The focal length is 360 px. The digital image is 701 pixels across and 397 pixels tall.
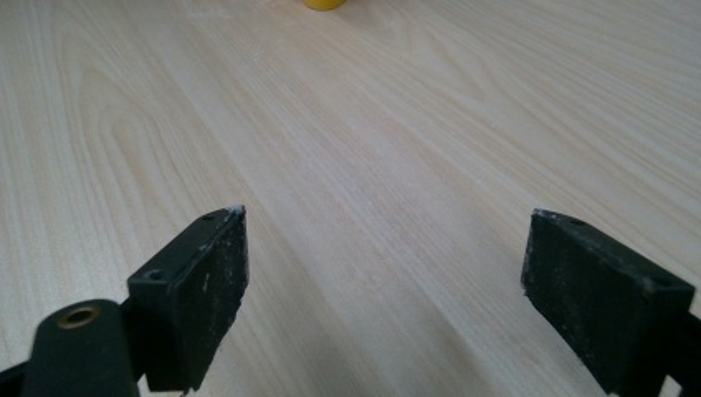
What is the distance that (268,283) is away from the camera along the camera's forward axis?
0.437 feet

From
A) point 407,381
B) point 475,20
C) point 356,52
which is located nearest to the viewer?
point 407,381

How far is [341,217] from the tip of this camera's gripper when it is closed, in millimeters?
39

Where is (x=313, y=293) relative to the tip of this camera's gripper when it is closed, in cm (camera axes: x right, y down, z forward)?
(-2.2, 2.8, 1.9)

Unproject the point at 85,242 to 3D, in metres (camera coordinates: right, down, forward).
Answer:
(-0.105, 0.018, 0.142)

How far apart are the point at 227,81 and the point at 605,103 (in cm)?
20.5

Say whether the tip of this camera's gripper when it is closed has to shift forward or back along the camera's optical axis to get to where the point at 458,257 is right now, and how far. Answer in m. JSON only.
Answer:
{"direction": "forward", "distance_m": 0.028}

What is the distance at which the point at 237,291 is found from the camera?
3.45 inches

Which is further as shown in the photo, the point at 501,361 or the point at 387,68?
the point at 387,68

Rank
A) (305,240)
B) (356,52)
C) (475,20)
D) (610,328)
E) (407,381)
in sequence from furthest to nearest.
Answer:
(475,20)
(356,52)
(305,240)
(407,381)
(610,328)

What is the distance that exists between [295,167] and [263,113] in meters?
0.040

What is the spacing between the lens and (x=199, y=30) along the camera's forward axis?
0.223m

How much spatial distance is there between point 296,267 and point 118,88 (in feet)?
0.478

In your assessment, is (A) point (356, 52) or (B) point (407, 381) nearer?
(B) point (407, 381)

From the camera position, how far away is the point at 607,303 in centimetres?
6.9

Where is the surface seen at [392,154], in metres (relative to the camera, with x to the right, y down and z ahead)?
(0.020, -0.020, 0.169)

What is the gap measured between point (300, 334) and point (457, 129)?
121 mm

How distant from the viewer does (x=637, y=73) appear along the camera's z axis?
20.6 cm

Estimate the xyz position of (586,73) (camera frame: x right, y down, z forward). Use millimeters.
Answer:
(136, -72, 206)

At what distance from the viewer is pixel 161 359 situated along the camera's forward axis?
0.064 m

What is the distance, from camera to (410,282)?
5.30 inches

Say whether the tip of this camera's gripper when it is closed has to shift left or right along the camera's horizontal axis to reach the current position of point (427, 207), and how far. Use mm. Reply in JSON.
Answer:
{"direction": "right", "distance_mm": 24}

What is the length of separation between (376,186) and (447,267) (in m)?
0.046

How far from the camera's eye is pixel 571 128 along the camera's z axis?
18.1cm

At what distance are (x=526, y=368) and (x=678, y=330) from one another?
66 millimetres

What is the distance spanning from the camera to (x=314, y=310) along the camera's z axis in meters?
0.128

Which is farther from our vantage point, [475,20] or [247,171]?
[475,20]
